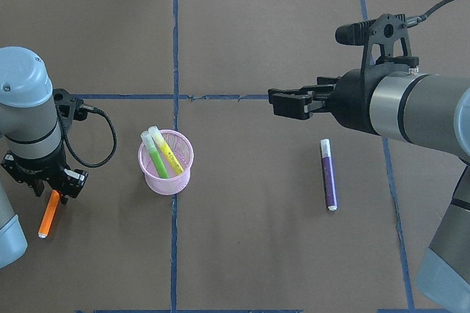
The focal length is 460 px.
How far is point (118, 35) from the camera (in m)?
0.944
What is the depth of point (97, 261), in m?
0.787
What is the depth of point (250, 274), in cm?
78.3
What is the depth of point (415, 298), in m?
0.766
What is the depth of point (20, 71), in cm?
52.6
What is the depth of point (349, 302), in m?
0.765
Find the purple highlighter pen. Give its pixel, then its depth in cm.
(329, 178), 83.3 cm
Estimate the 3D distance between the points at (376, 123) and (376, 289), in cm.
39.2
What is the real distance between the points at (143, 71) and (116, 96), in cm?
7.7
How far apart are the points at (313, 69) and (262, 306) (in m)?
0.472
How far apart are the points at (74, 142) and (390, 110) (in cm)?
57.0
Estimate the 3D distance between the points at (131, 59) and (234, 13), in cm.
24.2
